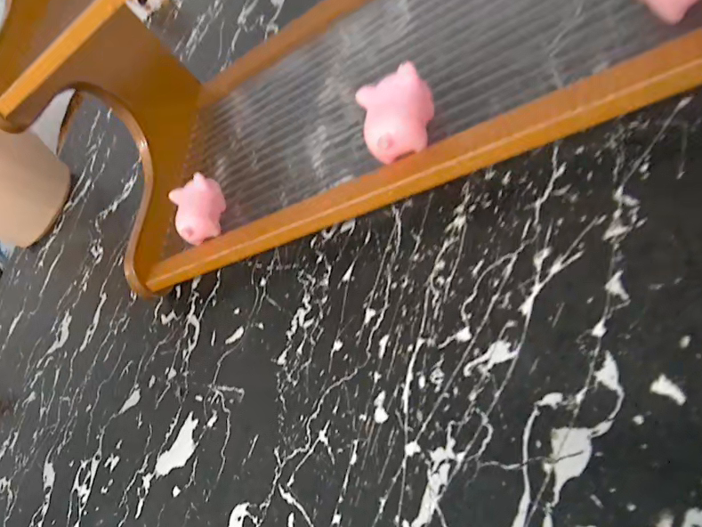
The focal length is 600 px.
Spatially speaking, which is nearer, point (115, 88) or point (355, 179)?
point (355, 179)

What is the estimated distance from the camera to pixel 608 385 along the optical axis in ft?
0.774

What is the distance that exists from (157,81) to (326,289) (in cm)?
23.1

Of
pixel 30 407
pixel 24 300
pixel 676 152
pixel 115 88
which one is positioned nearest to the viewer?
pixel 676 152

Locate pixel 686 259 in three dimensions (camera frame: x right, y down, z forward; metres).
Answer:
(0.115, 0.002, 0.246)

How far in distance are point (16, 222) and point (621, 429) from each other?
2.016ft

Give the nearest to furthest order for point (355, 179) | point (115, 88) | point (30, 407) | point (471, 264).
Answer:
point (471, 264)
point (355, 179)
point (115, 88)
point (30, 407)

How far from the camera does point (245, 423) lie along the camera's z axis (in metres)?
0.325

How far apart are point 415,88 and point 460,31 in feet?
0.248

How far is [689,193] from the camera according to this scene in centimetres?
25.8

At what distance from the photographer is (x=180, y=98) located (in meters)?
0.482

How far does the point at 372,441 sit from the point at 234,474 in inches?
3.38

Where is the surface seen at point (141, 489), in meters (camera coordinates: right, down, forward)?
(-0.132, 0.132, 0.344)

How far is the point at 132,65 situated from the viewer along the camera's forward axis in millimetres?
442

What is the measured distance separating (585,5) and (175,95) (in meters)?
0.286

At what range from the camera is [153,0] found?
772 mm

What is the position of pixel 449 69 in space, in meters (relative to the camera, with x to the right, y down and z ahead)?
(0.048, -0.095, 0.364)

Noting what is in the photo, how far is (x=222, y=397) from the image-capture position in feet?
1.136

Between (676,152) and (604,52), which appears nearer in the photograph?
(676,152)

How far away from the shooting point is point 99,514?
35.6 cm

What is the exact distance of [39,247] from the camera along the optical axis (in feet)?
2.111

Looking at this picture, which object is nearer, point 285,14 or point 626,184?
point 626,184

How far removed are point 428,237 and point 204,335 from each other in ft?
0.522
